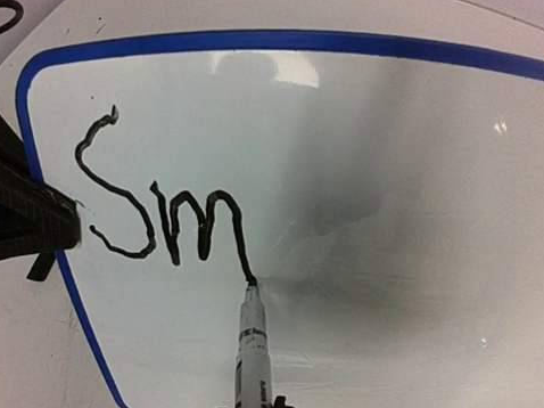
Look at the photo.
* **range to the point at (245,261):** 13 centimeters.
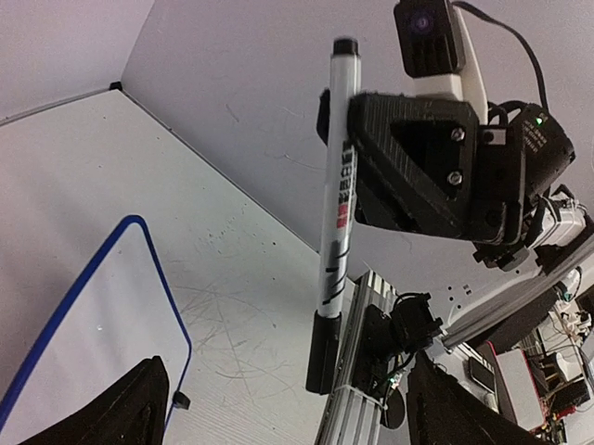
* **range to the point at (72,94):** 53 centimeters.
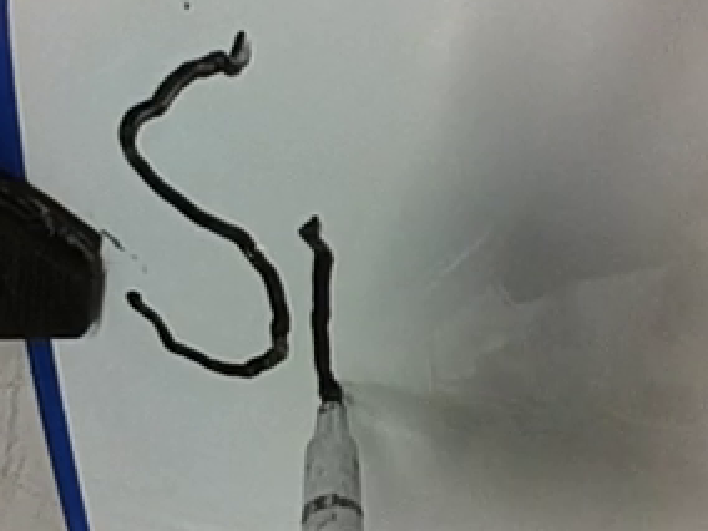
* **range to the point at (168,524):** 17 centimeters.
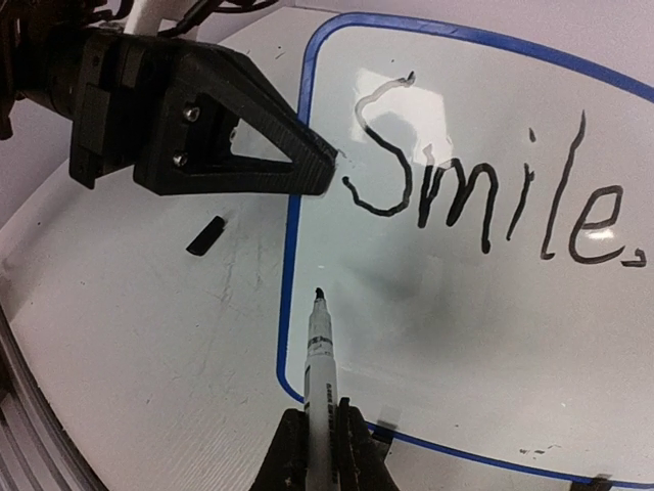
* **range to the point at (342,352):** 18 centimeters.
